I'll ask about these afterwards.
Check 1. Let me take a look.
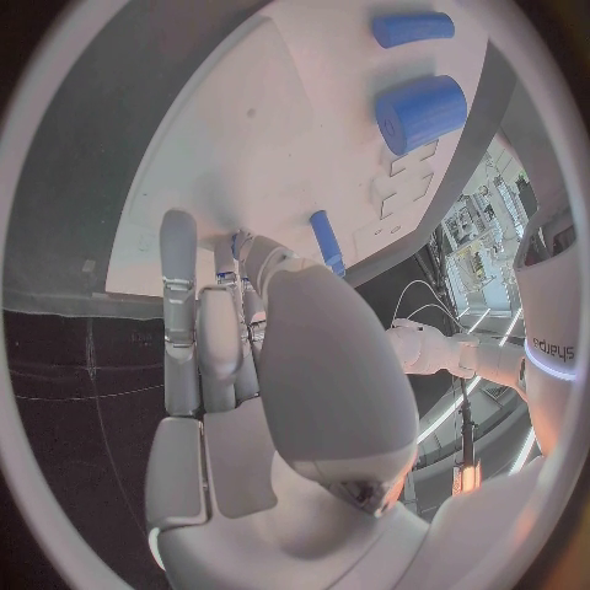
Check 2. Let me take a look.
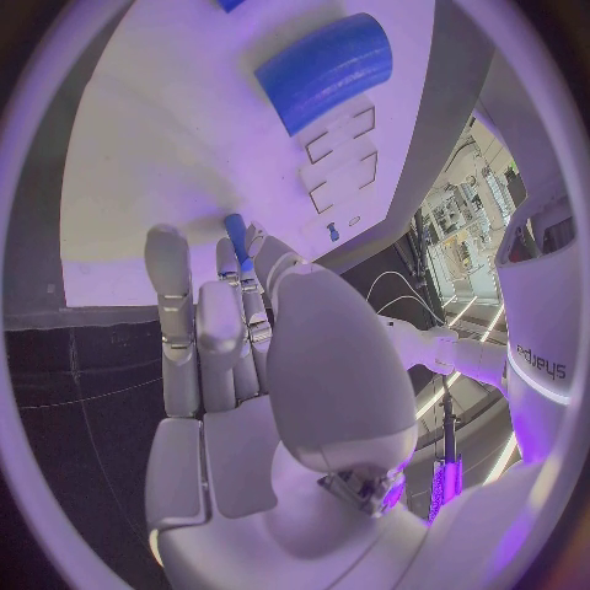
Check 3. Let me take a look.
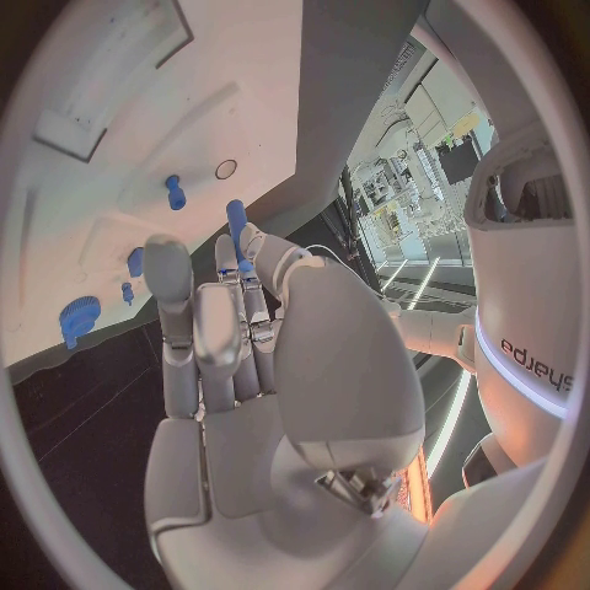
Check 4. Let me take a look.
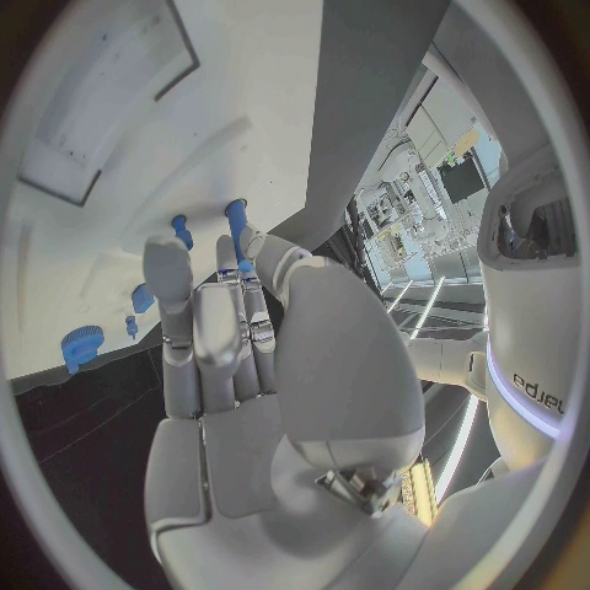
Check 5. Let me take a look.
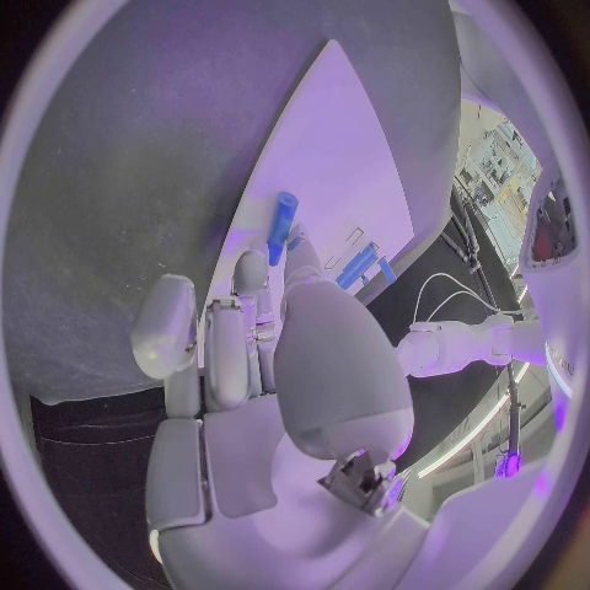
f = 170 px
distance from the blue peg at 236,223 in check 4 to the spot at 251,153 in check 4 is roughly 2 inches
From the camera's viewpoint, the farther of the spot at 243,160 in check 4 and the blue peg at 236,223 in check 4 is the blue peg at 236,223 in check 4.
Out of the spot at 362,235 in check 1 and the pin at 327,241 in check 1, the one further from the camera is the spot at 362,235 in check 1.
